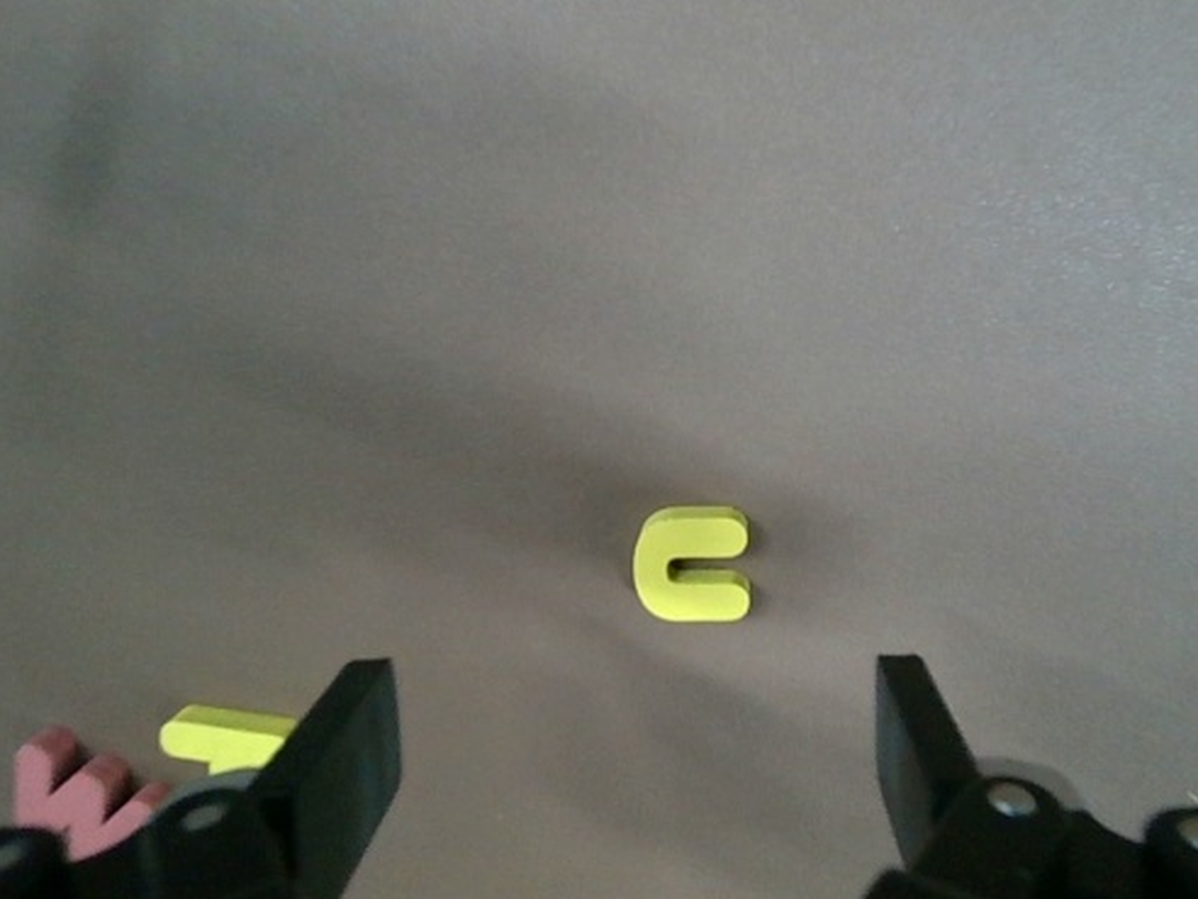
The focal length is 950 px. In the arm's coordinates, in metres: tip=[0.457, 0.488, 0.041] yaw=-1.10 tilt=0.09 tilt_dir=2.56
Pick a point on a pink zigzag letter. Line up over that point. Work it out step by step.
Pink zigzag letter: at (64, 795)
Going straight down, the gripper lands at: (661, 587)
Error right in the image ~ -0.142 m
Error up in the image ~ -0.054 m
Image right, in the arm's axes = (cos(yaw), sin(yaw)) = (cos(-1.10), sin(-1.10)) = (0.454, -0.891)
Image up, in the arm's axes = (-sin(yaw), cos(yaw)) = (0.891, 0.454)
Move = error right * image right + error up * image up = -0.142 * (0.454, -0.891) + (-0.054) * (0.891, 0.454) = (-0.113, 0.102) m
Goal = tip + move = (0.457, 0.488) + (-0.113, 0.102) = (0.344, 0.590) m
Distance to move = sqrt((-0.113)**2 + 0.102**2) = 0.152 m
Lined up to begin with (within 0.02 m)? 0.152 >= 0.02, so no
